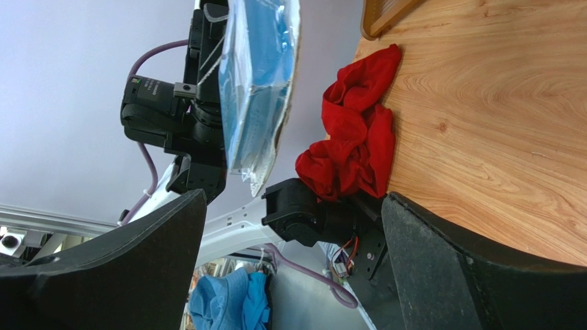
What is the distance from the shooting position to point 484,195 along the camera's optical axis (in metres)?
0.341

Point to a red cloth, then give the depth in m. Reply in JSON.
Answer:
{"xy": [354, 140], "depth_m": 0.540}

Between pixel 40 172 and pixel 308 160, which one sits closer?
pixel 308 160

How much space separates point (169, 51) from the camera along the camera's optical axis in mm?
684

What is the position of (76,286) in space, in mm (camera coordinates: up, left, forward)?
(-24, 43, 65)

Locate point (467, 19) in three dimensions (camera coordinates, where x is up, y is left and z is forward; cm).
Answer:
(18.6, -22.2, 42.1)

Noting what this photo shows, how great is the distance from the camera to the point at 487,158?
0.347 metres

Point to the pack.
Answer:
(258, 71)

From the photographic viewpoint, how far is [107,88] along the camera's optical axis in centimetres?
67.7

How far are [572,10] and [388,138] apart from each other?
0.248m

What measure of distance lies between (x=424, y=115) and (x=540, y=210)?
205 mm

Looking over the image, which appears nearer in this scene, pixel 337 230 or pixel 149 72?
pixel 337 230

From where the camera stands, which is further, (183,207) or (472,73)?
(472,73)

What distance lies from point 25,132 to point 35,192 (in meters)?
0.130

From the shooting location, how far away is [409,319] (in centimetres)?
11.6

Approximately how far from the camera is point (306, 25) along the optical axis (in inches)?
28.82

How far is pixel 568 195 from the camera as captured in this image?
268mm

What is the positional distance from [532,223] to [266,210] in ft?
1.058

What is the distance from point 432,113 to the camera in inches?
17.39
